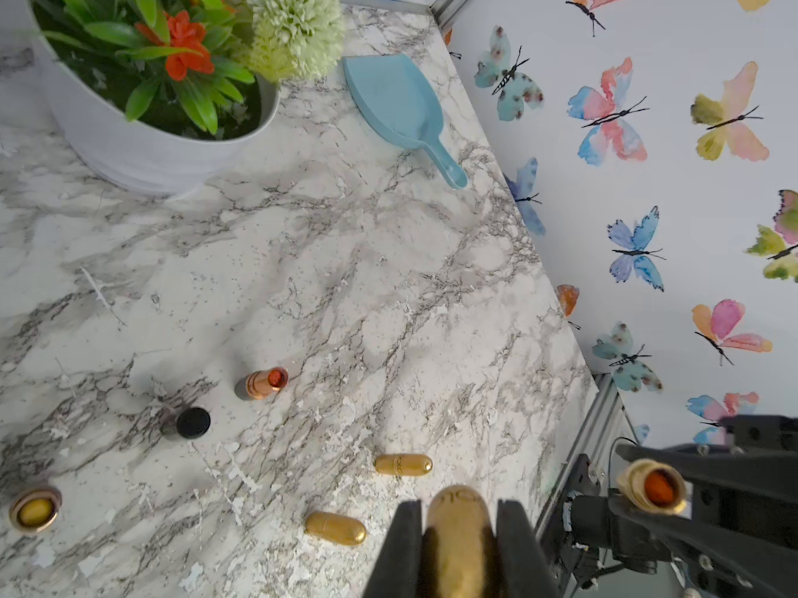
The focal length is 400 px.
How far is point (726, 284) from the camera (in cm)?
64.1
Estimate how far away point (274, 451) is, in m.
0.332
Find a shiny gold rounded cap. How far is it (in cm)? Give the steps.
Location: (459, 574)
Edges: (421, 562), (499, 562)
Size in the image = 499 - 421 = 78 px
Real size ≈ 1.4 cm
Depth = focal length × real size / size in the image = 400 × 1.4 / 78 = 7.2 cm
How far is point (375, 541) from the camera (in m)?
0.377
